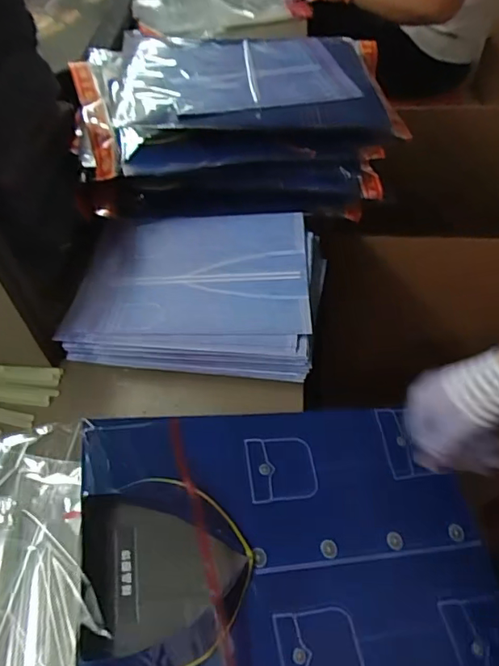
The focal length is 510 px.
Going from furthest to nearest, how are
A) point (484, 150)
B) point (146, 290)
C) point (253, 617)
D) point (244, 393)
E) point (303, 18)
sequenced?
point (303, 18) → point (484, 150) → point (146, 290) → point (244, 393) → point (253, 617)

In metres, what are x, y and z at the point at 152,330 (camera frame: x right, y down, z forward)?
(-0.116, -0.003, 0.615)

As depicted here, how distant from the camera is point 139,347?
59.5 cm

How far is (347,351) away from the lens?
1.185 m

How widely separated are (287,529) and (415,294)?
0.760 m

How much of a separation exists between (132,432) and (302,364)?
7.76 inches

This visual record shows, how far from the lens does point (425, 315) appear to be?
1149 mm

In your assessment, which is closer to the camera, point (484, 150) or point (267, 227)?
point (267, 227)

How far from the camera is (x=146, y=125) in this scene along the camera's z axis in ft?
2.289

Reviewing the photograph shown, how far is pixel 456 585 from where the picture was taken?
0.486m

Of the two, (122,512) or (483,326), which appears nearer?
(122,512)

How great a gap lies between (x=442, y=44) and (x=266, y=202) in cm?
95.6

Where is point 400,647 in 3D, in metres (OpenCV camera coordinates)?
(0.131, 0.273, 0.447)

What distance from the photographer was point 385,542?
50.0 centimetres

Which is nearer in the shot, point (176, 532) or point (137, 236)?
point (176, 532)

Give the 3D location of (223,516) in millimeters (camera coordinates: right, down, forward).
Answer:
(-24, 169, 476)

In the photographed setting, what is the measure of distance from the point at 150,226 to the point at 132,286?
10.6 cm

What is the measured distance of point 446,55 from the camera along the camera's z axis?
138.2 cm

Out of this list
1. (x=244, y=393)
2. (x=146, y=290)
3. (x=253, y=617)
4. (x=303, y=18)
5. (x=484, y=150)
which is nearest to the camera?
(x=253, y=617)

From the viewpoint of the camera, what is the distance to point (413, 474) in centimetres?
54.6

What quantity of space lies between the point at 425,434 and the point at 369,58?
686 mm

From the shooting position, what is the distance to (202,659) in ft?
1.324

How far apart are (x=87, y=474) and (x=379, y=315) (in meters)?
0.831
